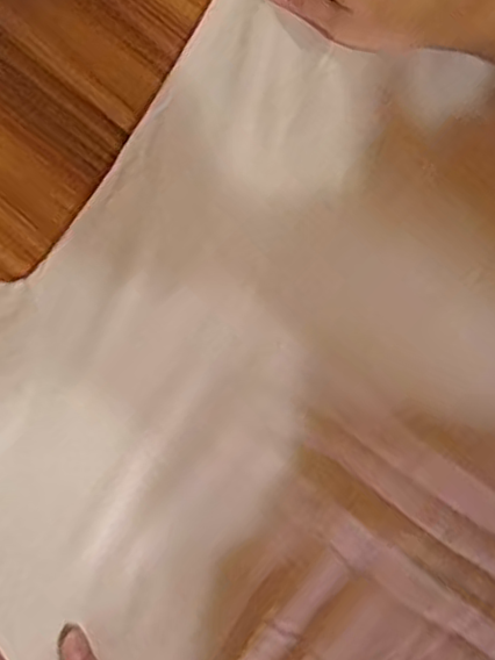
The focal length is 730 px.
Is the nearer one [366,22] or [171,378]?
[366,22]

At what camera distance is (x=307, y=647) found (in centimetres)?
52.0

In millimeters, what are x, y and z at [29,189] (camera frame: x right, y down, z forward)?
(-156, -103, 527)

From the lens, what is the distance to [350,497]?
509mm

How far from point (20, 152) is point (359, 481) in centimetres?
33.0

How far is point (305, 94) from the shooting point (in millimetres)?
505

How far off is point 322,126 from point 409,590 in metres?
0.315

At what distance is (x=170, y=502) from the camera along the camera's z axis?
20.65 inches

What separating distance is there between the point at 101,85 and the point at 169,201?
0.339 feet

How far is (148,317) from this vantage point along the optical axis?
524 mm

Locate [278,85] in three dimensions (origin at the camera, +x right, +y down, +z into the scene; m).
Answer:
(0.022, -0.179, 0.509)

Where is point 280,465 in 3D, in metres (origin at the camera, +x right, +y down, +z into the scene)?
(0.024, 0.086, 0.516)

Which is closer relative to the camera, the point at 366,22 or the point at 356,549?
the point at 366,22

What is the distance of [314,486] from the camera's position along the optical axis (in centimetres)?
51.2

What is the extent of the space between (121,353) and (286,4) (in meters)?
0.277

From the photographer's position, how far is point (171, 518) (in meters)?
0.524

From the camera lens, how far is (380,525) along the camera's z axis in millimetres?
508

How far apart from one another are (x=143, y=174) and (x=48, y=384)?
0.158 m

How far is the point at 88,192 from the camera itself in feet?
1.734

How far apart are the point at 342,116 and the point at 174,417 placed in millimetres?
239

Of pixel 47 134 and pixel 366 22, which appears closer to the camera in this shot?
pixel 366 22
